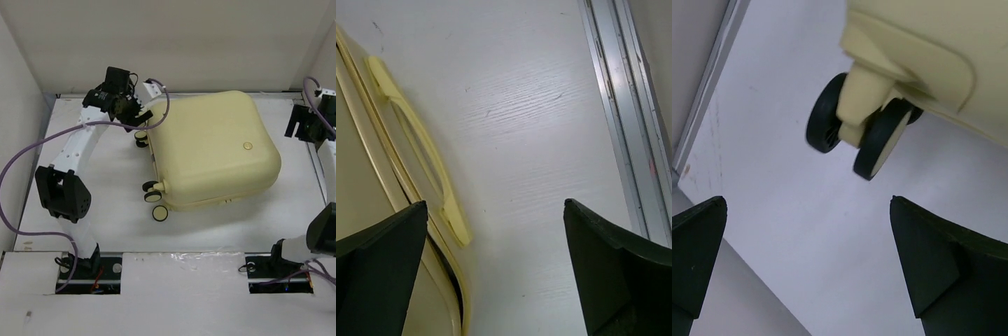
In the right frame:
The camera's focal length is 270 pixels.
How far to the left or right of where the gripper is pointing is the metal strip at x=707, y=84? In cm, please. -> left by 18.7 centimeters
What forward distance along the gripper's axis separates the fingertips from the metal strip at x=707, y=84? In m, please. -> around 0.340 meters
